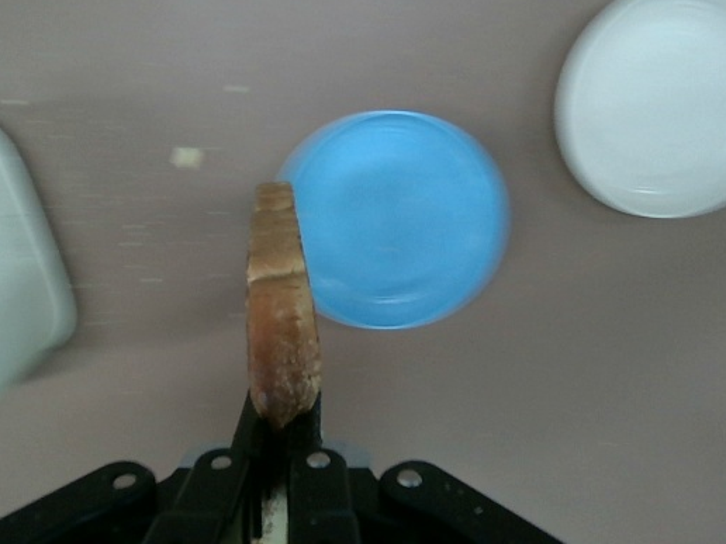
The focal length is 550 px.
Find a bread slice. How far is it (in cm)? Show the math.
Pixel: (280, 318)
Edges: (245, 307), (312, 304)
Span in pixels = sqrt((312 - 245)^2 + (307 - 304)^2) = 67 px
Actual span ≈ 1.8 cm
Distance from the camera = focal length * actual span / span in pixels = 550 * 1.8 / 67 = 14.8 cm
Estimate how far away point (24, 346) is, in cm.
44.4
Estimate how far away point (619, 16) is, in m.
0.437
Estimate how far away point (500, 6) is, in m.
0.451
